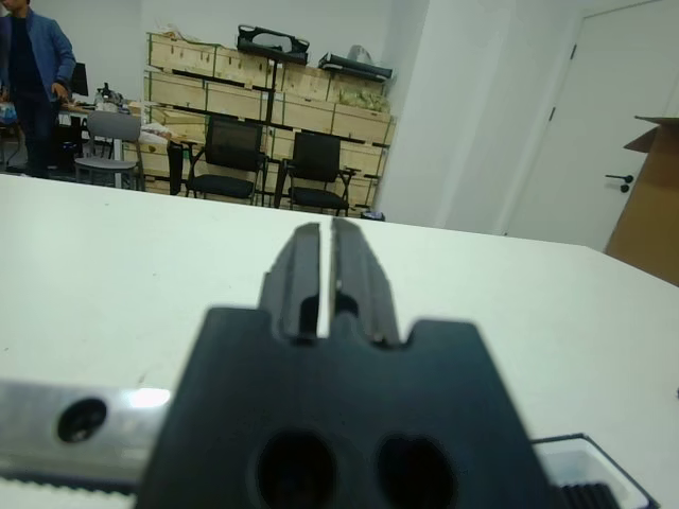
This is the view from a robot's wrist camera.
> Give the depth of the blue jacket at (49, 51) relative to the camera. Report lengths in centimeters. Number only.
193.0
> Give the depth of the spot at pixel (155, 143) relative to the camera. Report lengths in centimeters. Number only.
223.4
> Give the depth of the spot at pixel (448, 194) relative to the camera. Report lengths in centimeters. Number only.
259.7
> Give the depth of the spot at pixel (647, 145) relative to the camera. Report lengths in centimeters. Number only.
159.1
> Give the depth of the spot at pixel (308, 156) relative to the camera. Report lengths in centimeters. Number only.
238.8
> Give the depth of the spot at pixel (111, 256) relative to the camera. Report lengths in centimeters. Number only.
34.7
